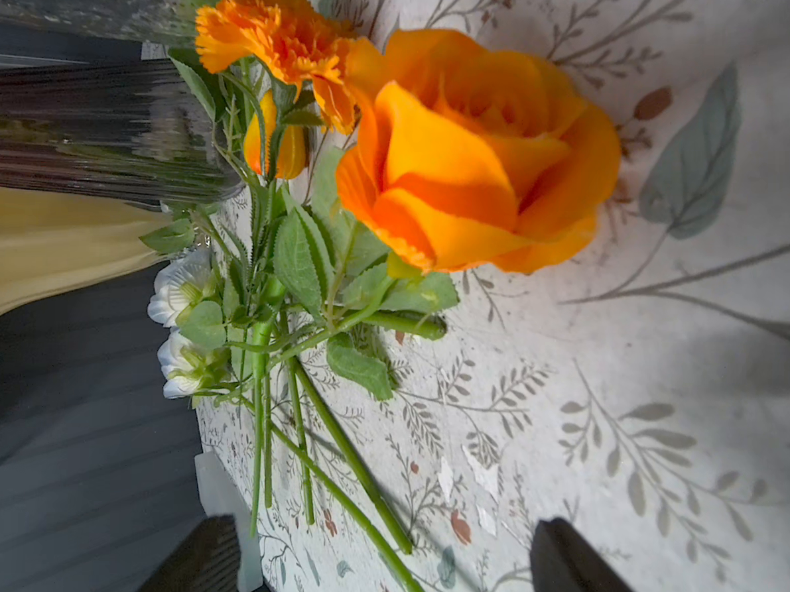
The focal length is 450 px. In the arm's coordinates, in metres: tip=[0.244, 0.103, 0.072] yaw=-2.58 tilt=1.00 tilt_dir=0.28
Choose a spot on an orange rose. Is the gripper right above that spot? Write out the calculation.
Orange rose: at (480, 171)
Going straight down, the gripper lands at: (582, 439)
Gap right in the image ≈ -0.001 m
Gap up in the image ≈ 0.072 m
Image right, in the arm's axes = (cos(yaw), sin(yaw)) = (cos(-2.58), sin(-2.58)) = (-0.846, -0.533)
Image up, in the arm's axes = (-sin(yaw), cos(yaw)) = (0.533, -0.846)
Move = gap right · image right + gap up · image up = -0.001 · (-0.846, -0.533) + 0.072 · (0.533, -0.846) = (0.039, -0.060) m
Target = tip + move = (0.244, 0.103) + (0.039, -0.060) = (0.283, 0.043) m
Distance to move = √(0.039² + (-0.060)²) = 0.072 m
Lined up (within 0.02 m)? 0.072 ≥ 0.02, so no
